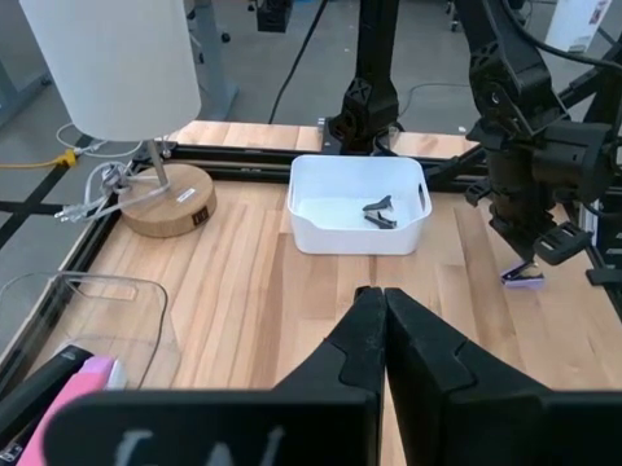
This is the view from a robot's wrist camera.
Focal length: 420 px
1. Which is nearest the camera out of the surface at x=438, y=101 and the surface at x=257, y=313?
surface at x=257, y=313
2. Which is closer: the surface at x=70, y=431, the surface at x=591, y=88?
surface at x=70, y=431
3. Looking at this photo, what's the depth of the surface at x=187, y=84, in meters? Just the number.
0.526
